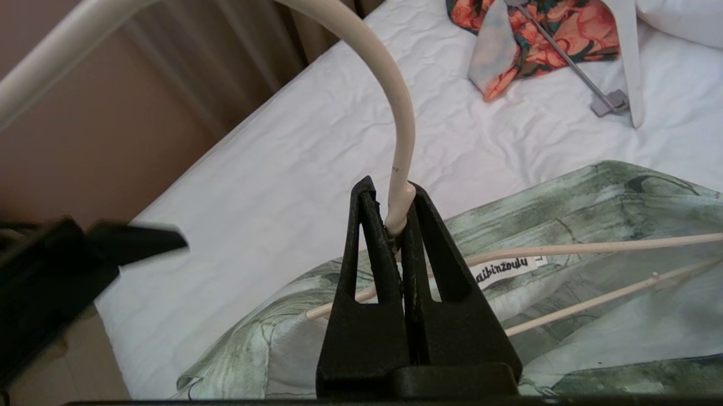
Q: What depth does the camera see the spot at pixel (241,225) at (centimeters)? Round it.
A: 67 cm.
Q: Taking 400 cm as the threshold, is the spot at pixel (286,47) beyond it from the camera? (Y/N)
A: N.
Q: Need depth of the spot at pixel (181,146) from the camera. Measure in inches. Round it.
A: 60 in.
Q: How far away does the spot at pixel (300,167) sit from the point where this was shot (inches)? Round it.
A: 28 in.
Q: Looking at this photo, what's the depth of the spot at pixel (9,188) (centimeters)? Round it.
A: 120 cm.
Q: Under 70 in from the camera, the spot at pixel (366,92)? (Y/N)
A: Y.
